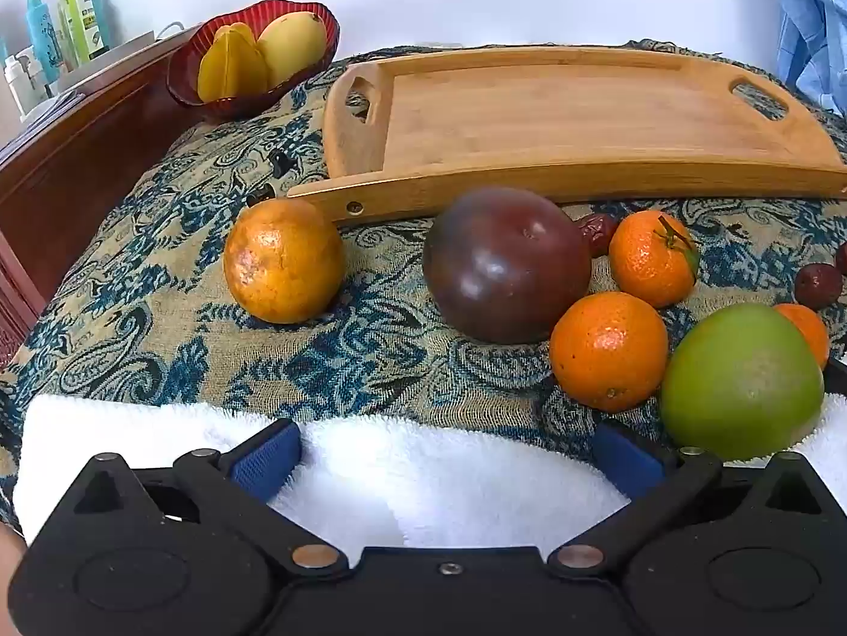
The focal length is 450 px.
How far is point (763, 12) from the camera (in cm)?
52.9
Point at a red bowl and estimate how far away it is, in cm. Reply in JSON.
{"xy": [185, 59], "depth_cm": 42.6}
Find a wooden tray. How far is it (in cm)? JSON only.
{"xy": [568, 124], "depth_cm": 27.7}
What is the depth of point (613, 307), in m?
0.142
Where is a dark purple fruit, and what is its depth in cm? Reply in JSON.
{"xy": [504, 258], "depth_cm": 15.3}
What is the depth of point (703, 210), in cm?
21.3
